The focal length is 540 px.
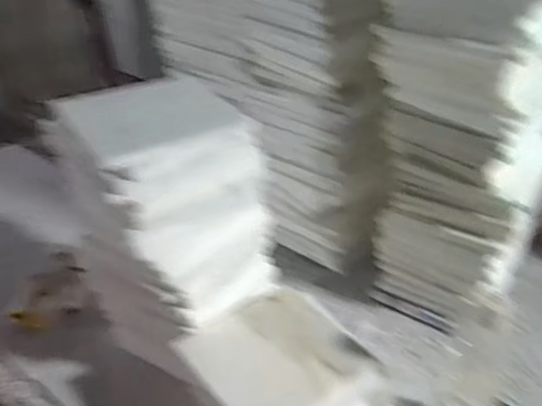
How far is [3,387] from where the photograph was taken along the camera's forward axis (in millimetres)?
680

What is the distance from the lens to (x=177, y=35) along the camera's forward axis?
0.84 m

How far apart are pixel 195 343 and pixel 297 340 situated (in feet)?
0.35

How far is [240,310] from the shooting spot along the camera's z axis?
2.028 feet

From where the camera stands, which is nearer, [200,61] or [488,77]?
[488,77]

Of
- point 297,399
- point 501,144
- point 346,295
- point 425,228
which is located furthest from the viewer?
point 346,295

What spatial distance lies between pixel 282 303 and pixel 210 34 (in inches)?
16.18

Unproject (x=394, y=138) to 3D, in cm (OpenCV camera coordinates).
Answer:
(15.6, -8.0, 66.6)

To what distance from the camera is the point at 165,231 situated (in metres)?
0.53

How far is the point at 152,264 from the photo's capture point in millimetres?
536

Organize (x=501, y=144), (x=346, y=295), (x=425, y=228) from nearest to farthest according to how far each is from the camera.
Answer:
(x=501, y=144), (x=425, y=228), (x=346, y=295)

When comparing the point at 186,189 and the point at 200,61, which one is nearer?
the point at 186,189

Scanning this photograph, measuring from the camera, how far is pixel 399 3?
23.01 inches

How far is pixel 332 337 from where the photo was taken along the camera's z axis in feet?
1.89

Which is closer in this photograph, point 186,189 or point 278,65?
point 186,189

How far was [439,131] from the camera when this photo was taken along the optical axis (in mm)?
620

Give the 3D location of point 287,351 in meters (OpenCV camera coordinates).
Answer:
(0.019, 0.154, 0.561)

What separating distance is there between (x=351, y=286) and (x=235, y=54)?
1.227 feet

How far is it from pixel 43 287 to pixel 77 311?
78 millimetres

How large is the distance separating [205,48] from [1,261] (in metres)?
0.45

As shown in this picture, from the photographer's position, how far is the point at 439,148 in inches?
24.69

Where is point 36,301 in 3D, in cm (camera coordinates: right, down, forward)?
(-31.6, 13.5, 76.7)

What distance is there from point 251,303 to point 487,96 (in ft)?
1.14
